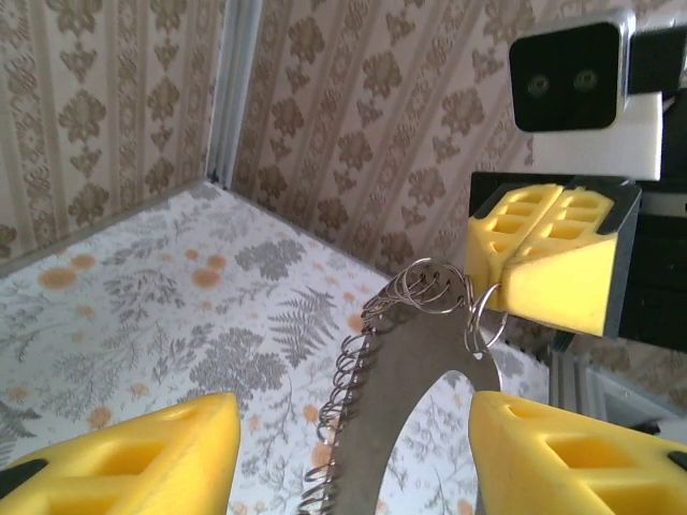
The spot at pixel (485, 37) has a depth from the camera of 58.2 cm.
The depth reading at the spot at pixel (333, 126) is 73.6 cm.
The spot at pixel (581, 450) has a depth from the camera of 7.2 cm.
